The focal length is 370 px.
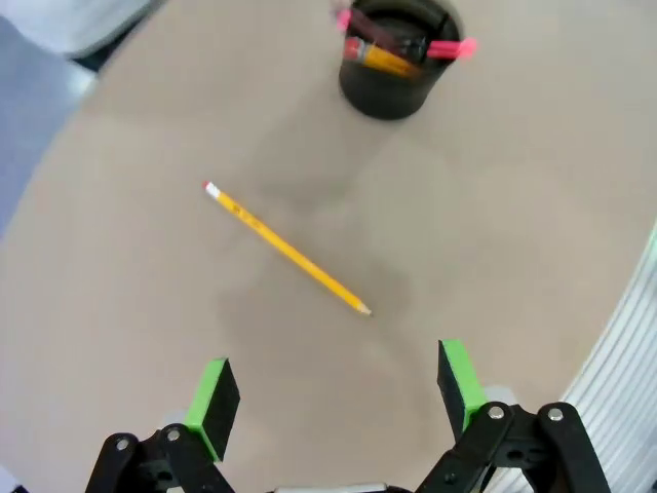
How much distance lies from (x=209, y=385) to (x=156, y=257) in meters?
0.230

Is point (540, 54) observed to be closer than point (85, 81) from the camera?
Yes

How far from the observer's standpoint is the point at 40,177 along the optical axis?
310 mm

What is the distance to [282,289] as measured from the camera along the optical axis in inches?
12.60

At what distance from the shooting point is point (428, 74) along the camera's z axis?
0.229 metres

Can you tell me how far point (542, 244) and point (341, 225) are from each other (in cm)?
19.9

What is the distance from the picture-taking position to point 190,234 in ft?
1.039

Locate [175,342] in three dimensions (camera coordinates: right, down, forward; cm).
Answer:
(-14.4, 8.0, 31.9)

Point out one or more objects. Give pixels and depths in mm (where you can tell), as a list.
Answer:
- yellow pencil (287,250): 314 mm
- mesh pen holder (394,78)
- table (133,339): 318 mm

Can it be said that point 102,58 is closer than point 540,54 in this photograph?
No

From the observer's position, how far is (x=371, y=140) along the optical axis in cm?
31.9

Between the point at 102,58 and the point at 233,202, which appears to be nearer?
the point at 233,202

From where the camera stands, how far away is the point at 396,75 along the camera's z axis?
0.760ft

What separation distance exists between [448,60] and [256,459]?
382mm

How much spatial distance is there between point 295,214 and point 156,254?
133 mm

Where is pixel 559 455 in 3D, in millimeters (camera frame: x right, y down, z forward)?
(58, 51, 72)

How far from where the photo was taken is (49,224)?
31.2 centimetres

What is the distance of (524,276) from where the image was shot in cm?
32.5
